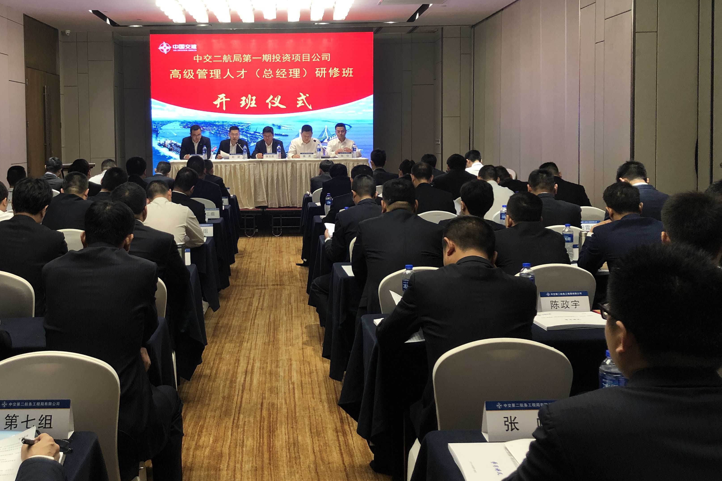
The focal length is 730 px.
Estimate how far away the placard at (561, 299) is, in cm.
304.5
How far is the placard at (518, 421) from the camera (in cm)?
180.3
